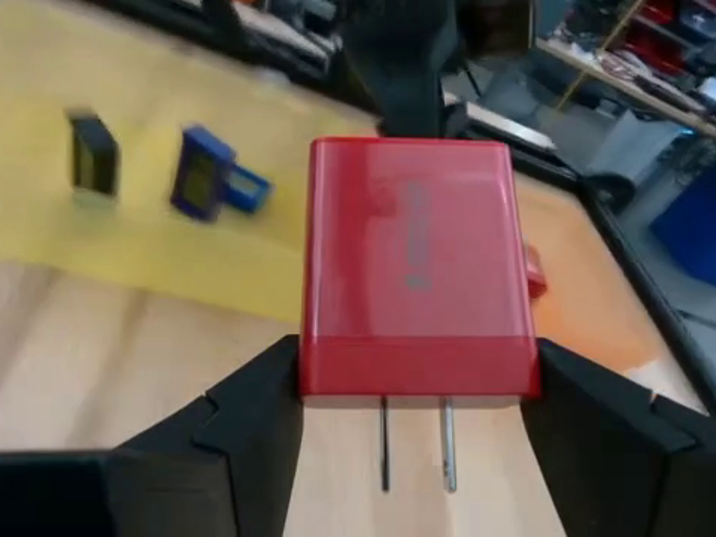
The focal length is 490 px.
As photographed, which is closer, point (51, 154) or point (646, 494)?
point (646, 494)

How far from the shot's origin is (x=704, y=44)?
13.777ft

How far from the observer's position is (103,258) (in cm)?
27.1

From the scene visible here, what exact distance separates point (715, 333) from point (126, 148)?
294.5cm

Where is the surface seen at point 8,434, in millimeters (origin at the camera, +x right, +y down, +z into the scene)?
(-154, 73, 212)

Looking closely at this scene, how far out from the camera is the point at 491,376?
8.5 cm

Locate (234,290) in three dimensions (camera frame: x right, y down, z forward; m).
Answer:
(-0.074, 0.013, 0.292)

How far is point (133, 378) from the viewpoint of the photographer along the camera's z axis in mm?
251

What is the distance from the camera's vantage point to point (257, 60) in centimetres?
53.8

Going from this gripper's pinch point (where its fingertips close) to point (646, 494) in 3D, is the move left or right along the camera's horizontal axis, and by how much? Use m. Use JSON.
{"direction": "right", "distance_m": 0.026}

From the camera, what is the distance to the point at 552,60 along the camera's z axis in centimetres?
201.5

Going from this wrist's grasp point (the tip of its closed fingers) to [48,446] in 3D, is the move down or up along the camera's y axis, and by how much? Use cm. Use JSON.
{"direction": "down", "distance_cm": 6.0}

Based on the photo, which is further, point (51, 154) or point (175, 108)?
point (175, 108)

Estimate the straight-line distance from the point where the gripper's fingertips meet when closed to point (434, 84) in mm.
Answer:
175

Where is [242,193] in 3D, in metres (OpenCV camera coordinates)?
(-0.087, -0.057, 0.367)

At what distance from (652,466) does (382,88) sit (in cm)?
21.8

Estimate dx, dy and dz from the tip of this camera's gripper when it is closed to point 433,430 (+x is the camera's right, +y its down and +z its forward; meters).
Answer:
(0.036, 0.083, 0.196)

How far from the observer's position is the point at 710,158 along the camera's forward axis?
281.7 centimetres

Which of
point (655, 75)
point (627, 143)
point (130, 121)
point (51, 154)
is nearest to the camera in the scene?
point (51, 154)

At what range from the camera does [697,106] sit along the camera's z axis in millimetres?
2338

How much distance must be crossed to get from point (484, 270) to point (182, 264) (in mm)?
222

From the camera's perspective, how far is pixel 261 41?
1.818 feet

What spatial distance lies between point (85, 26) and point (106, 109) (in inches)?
2.38

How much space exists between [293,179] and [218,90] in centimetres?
9.5

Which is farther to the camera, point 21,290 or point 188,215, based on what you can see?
point 188,215

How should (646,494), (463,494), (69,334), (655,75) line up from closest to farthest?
(646,494) < (69,334) < (463,494) < (655,75)

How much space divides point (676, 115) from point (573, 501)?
2.647m
